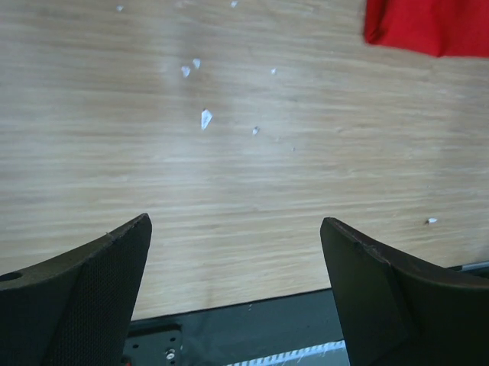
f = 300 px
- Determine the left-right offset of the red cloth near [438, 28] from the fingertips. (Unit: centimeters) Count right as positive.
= +18.7
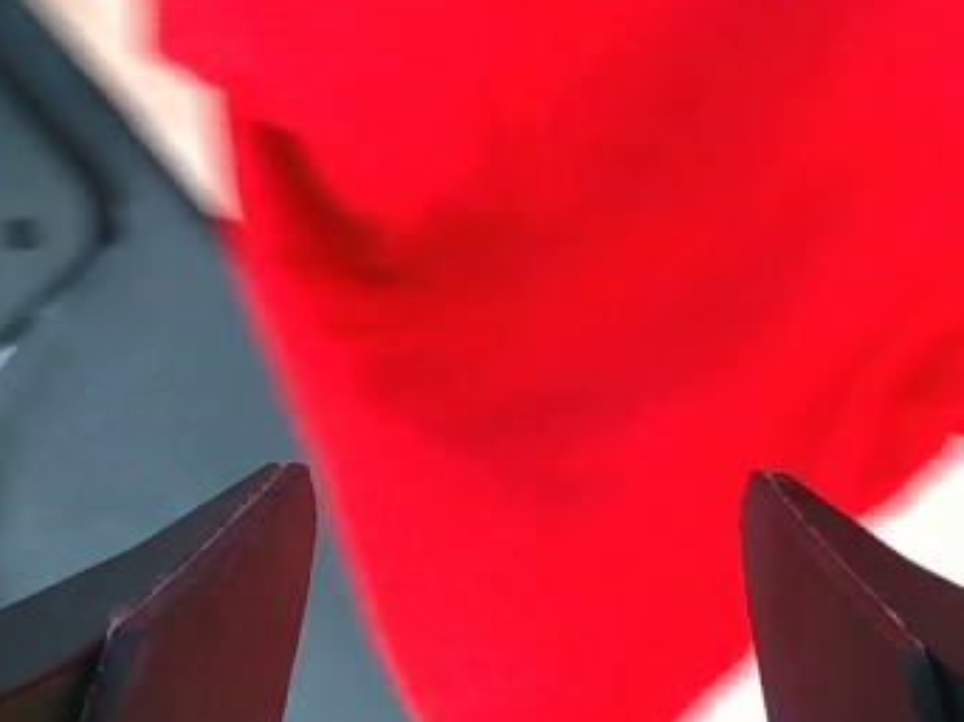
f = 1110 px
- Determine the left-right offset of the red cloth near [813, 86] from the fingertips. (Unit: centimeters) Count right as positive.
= +4.6
